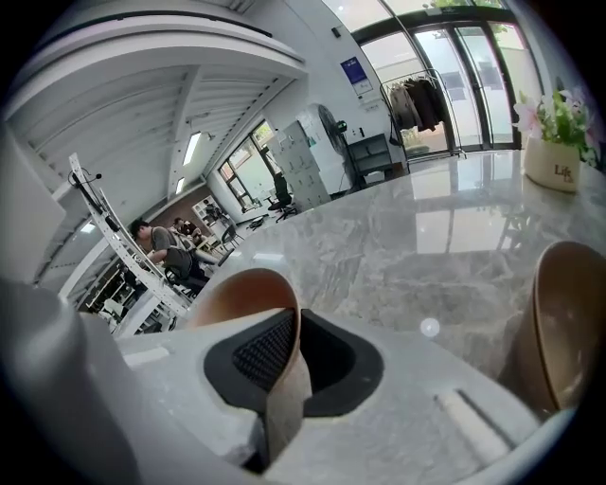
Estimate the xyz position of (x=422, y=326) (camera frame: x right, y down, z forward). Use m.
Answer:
(0.102, 0.072, 0.086)

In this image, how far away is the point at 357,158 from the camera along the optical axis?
242.3 cm

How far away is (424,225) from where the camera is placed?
16.1 cm

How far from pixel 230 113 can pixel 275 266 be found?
392.0 centimetres

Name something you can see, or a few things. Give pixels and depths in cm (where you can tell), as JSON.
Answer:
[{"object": "standing fan", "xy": [331, 128], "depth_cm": 174.1}, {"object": "clothes rack", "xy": [417, 103]}]

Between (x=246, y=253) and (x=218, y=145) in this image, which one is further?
(x=218, y=145)

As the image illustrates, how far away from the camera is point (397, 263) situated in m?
0.145

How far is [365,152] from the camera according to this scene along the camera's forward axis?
89.83 inches

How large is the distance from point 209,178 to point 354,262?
256.69 inches

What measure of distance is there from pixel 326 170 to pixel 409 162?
170.8cm

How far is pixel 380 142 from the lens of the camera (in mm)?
2038

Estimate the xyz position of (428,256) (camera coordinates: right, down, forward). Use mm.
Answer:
(145, 19, 129)

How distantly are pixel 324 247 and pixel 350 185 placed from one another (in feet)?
8.612

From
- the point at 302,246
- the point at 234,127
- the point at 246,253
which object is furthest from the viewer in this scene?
the point at 234,127

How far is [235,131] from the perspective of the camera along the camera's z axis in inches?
128.30

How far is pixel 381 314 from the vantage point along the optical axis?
0.374 feet

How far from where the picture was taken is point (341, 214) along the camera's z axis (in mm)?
303

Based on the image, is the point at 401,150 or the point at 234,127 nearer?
the point at 401,150
